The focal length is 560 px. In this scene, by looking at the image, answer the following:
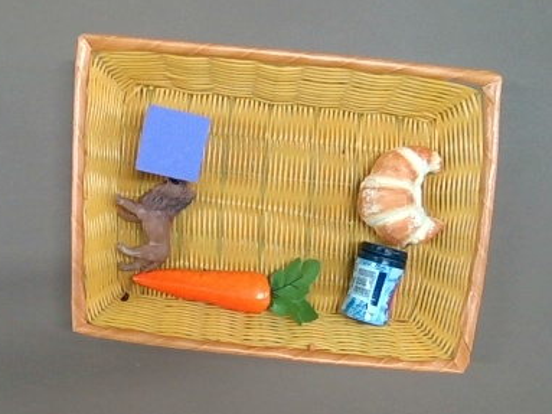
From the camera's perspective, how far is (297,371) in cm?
60.3

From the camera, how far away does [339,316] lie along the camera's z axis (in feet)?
1.967

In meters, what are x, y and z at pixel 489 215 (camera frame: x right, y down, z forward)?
(0.200, 0.010, 0.554)

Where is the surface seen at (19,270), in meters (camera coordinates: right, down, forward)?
(-0.276, 0.067, 0.571)

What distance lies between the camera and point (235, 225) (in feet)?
1.938

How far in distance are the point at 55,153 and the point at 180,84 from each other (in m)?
0.151

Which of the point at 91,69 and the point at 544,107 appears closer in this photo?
the point at 91,69

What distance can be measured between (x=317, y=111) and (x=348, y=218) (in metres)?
0.115

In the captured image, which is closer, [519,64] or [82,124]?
[82,124]

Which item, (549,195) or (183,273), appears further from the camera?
(549,195)

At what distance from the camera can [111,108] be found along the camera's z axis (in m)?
0.549

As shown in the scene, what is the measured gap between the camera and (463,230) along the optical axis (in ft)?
1.887

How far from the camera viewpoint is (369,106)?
58.4cm

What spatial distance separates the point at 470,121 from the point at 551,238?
168mm

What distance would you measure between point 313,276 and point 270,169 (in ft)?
0.393

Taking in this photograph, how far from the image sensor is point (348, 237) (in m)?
0.602

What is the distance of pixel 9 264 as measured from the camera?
57.0 centimetres

